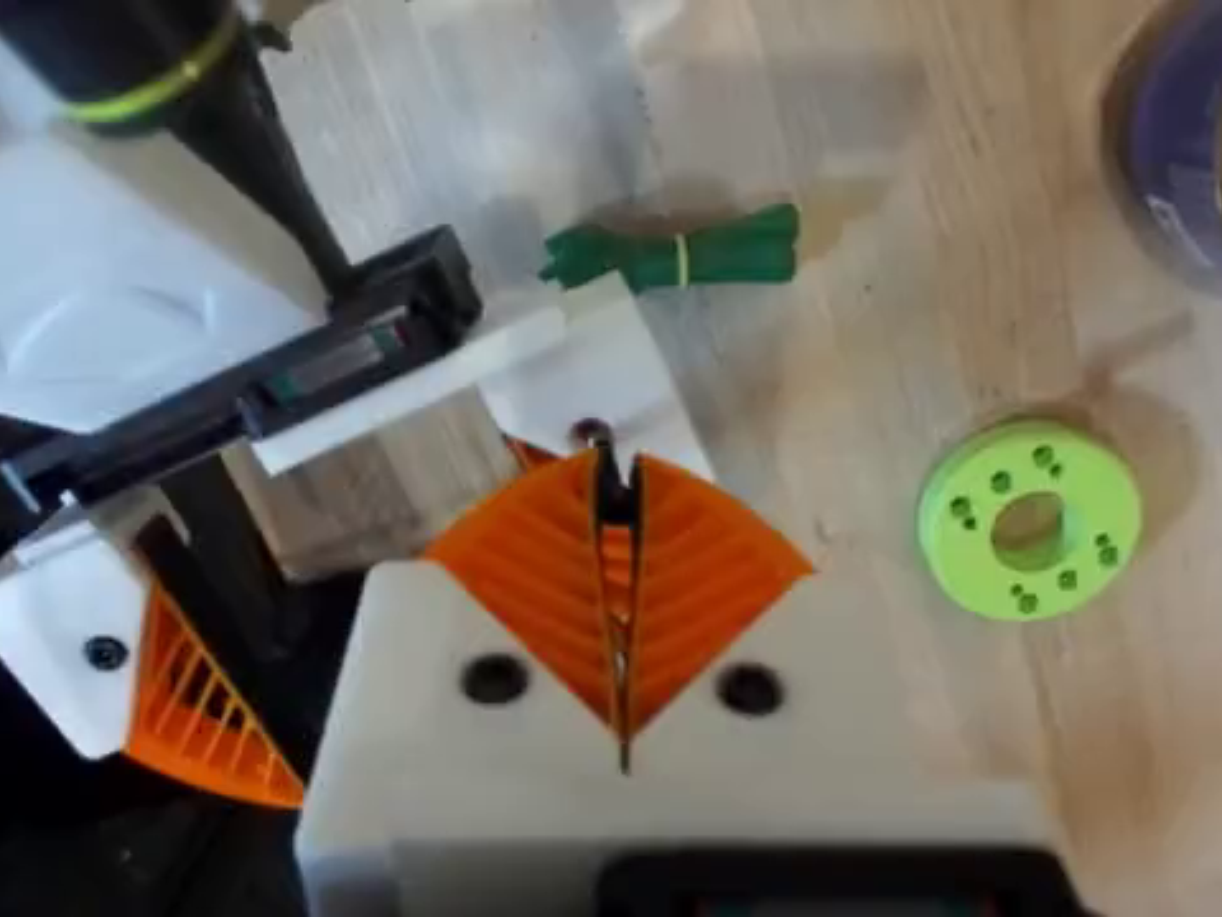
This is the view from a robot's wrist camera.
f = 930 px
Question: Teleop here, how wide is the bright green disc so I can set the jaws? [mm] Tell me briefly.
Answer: In reality, the bright green disc is 87 mm wide.

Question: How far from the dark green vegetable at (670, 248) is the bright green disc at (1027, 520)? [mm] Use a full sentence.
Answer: Measured in 3D, the distance from the bright green disc to the dark green vegetable is 200 mm.

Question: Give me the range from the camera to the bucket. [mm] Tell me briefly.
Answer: The bucket sits 289 mm from the camera.

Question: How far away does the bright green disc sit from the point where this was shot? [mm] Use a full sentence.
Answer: The bright green disc appears at a camera distance of 406 mm.

